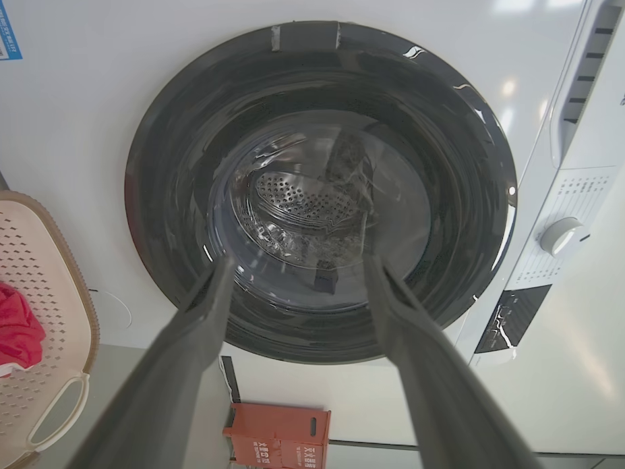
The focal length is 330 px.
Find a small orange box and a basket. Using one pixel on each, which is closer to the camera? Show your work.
Small orange box: pixel (276, 441), depth ≈ 140.8 cm
Basket: pixel (48, 287), depth ≈ 47.0 cm
Comparison: 47.0 < 140.8
Answer: basket
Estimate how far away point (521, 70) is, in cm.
32.9
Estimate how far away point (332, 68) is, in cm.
33.4
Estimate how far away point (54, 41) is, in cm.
36.5
